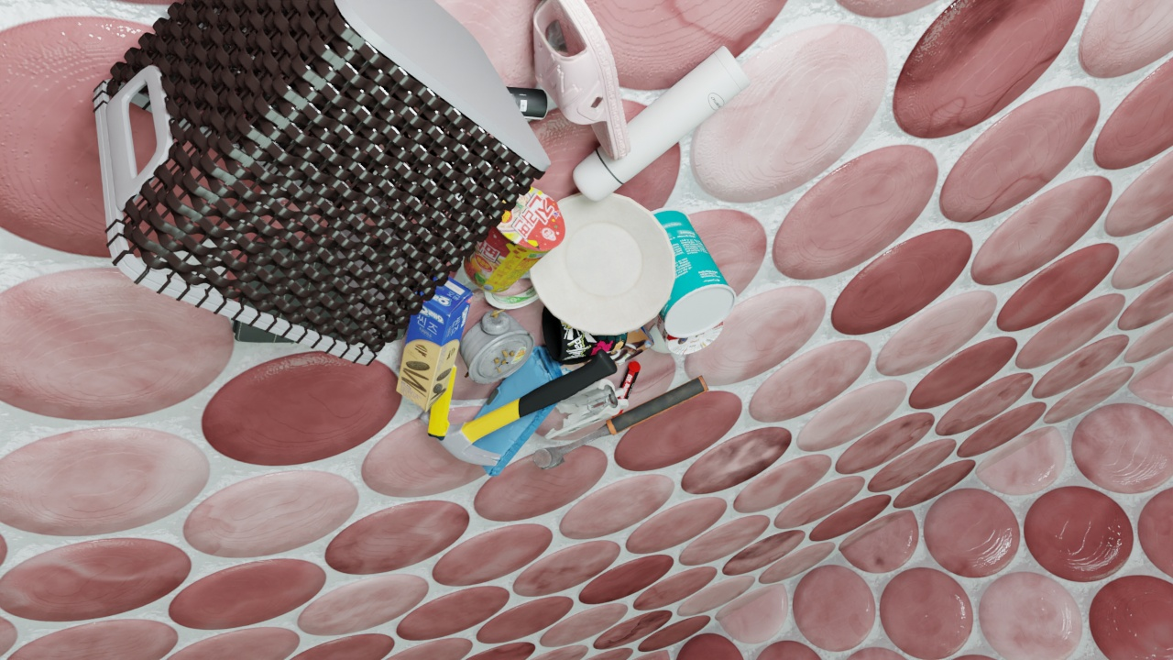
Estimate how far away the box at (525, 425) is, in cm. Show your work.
Edges: (568, 369), (484, 468)
Real size across the line of sight: about 19.9 cm
Apparent size = sqrt((568 - 484)^2 + (468 - 369)^2) = 130 px
Focal length: about 840 px
Depth = focal length * real size / apparent size = 840 * 19.9 / 130 = 128.6 cm
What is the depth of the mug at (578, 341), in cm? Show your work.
Edges: (541, 316), (624, 343)
Real size across the line of sight: about 12.5 cm
Apparent size = sqrt((624 - 541)^2 + (343 - 316)^2) = 87 px
Depth = focal length * real size / apparent size = 840 * 12.5 / 87 = 120.7 cm
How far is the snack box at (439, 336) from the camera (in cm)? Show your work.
Edges: (451, 278), (420, 408)
Real size across the line of sight: about 17.5 cm
Apparent size = sqrt((451 - 420)^2 + (408 - 278)^2) = 134 px
Depth = focal length * real size / apparent size = 840 * 17.5 / 134 = 109.7 cm
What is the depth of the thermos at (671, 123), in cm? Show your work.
Edges: (580, 191), (738, 63)
Real size across the line of sight: about 23.2 cm
Apparent size = sqrt((738 - 580)^2 + (191 - 63)^2) = 203 px
Depth = focal length * real size / apparent size = 840 * 23.2 / 203 = 96.0 cm
